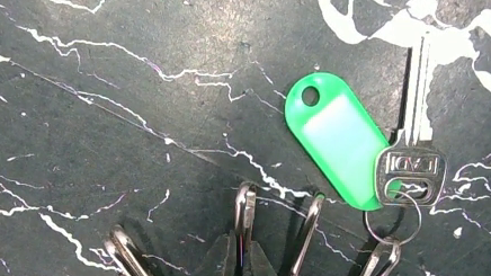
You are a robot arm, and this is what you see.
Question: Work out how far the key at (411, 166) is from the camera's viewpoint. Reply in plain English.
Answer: Relative to the camera, the key at (411, 166) sits at a depth of 0.141m.

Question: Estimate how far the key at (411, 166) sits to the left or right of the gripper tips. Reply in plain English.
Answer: To be in line with the key at (411, 166), the fingertips should slide 0.056m to the right.

